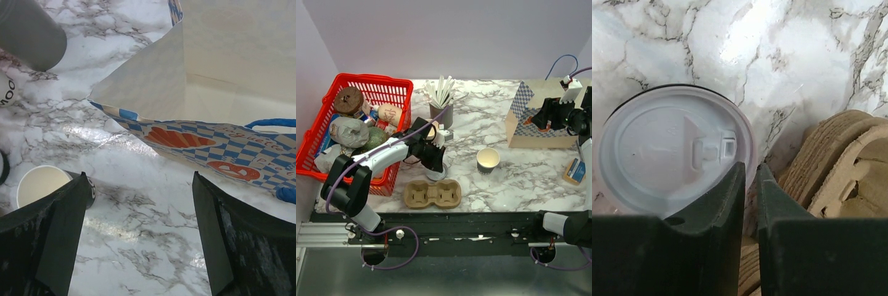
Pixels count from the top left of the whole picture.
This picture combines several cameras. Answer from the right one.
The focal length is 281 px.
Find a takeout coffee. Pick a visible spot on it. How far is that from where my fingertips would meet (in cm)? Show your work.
Where the fingertips would meet: at (750, 170), depth ≈ 14.9 cm
Takeout coffee: at (668, 149), depth ≈ 17.9 cm
Ahead = object depth - fingertip depth = 17.9 - 14.9 = 3.0 cm
Right of the fingertips ≈ -5.4 cm
Down from the fingertips ≈ -0.9 cm
Distance = √(ahead² + right² + down²) = √(3.0² + (-5.4)² + (-0.9)²) = 6.2 cm
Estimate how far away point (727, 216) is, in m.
0.085
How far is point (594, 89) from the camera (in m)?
0.158
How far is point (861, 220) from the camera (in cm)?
3.4
